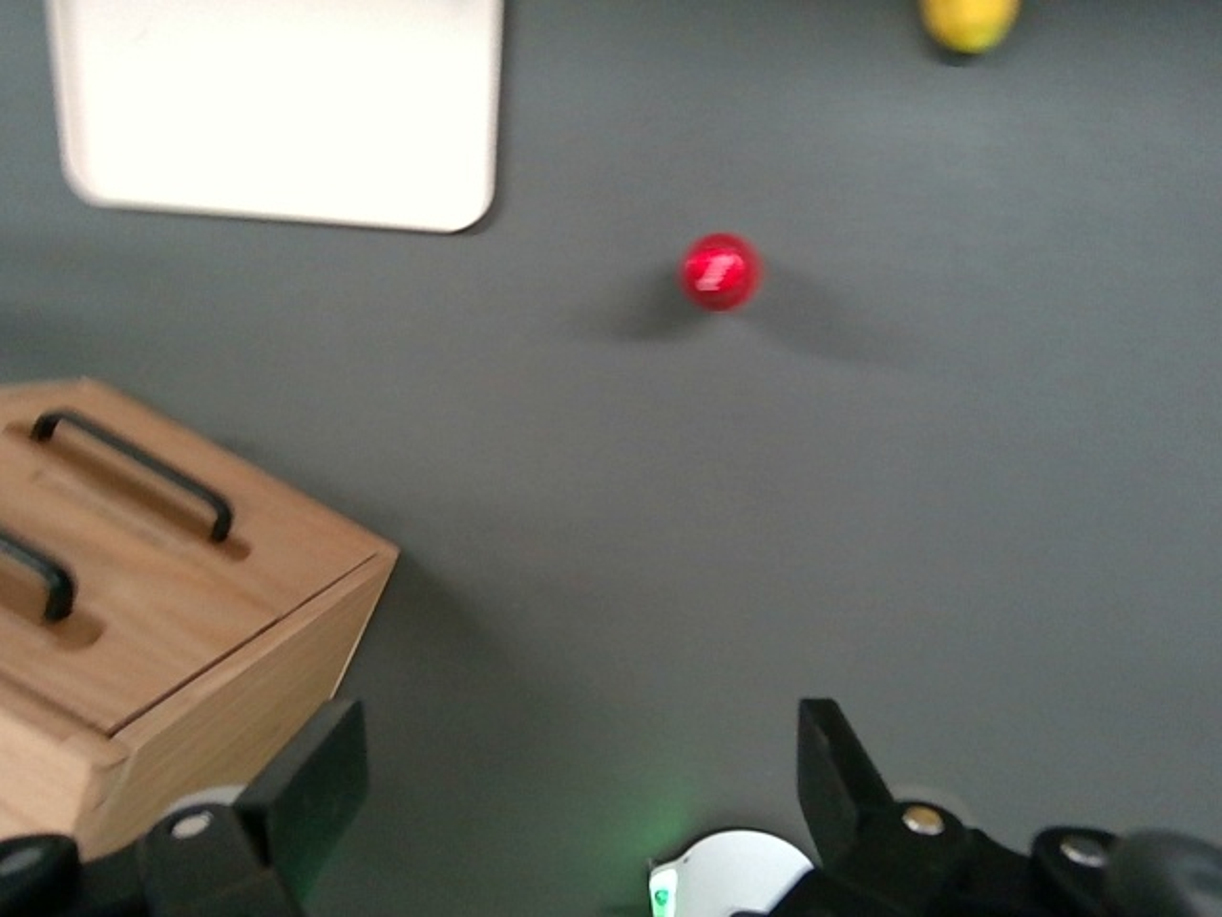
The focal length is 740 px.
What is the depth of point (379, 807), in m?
0.742
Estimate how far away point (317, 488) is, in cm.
67.8
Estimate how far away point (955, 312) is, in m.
0.570
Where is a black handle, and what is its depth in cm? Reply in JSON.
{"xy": [62, 591], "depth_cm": 41.3}
